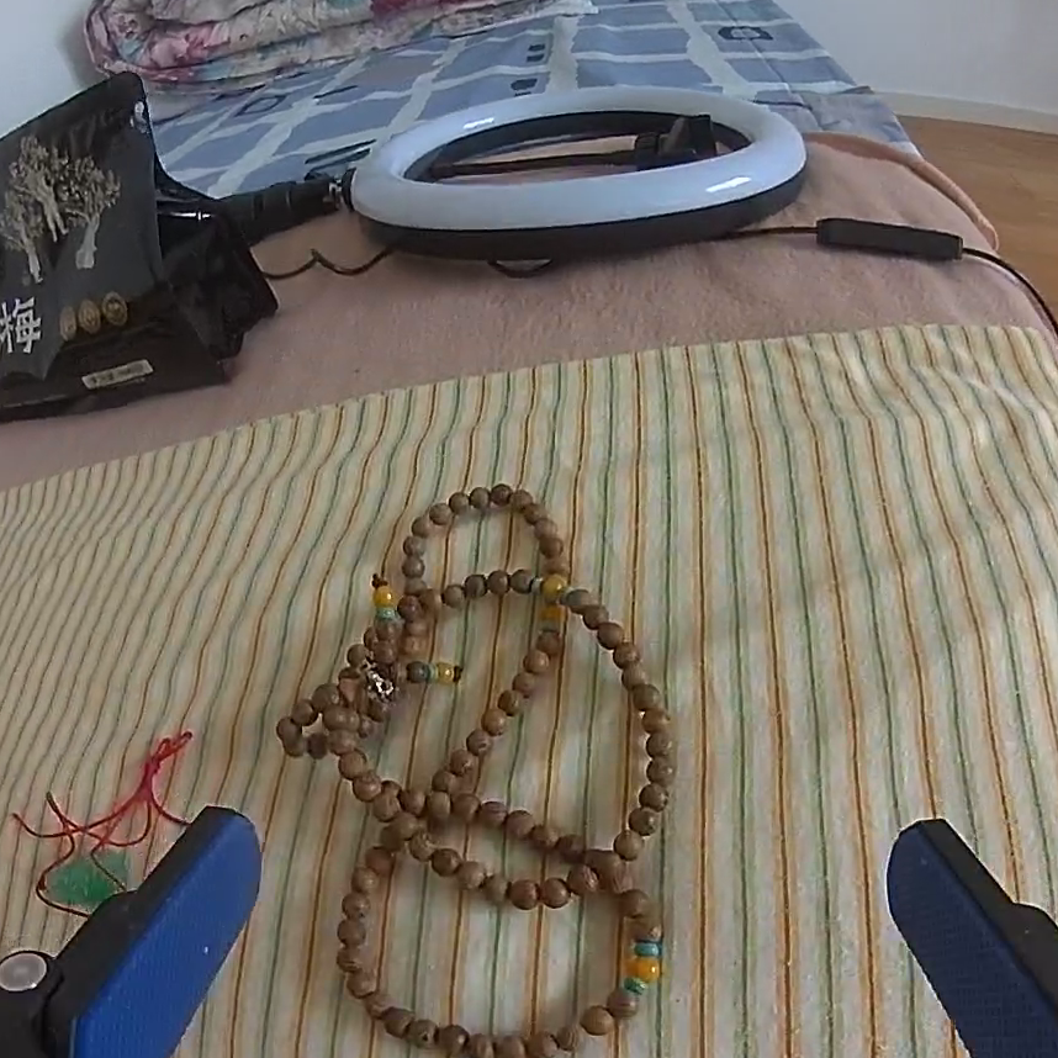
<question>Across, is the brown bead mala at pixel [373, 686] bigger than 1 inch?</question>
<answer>Yes.</answer>
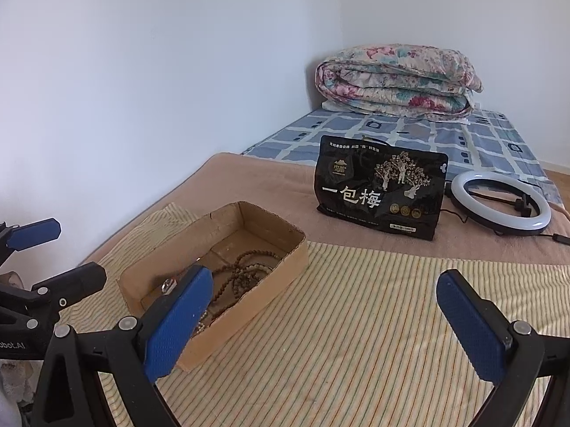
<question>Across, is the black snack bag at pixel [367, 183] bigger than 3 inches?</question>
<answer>Yes.</answer>
